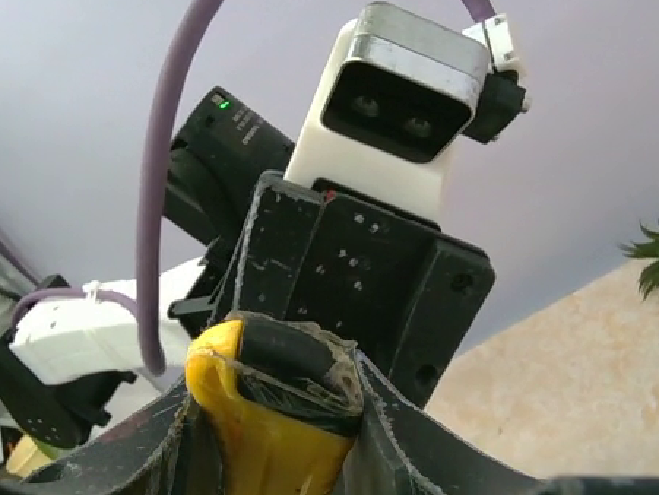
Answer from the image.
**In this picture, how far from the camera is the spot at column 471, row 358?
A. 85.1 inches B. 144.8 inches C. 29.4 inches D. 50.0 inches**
C

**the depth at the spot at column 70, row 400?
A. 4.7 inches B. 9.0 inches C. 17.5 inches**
C

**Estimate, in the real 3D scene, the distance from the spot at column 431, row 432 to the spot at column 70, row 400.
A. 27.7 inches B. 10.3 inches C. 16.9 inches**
C

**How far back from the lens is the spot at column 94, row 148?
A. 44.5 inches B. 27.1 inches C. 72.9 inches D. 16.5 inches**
B

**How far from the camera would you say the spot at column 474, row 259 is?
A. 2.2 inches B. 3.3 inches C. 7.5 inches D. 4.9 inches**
C

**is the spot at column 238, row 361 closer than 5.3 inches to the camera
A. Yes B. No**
A

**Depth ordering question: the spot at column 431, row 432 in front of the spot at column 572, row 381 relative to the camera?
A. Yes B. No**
A

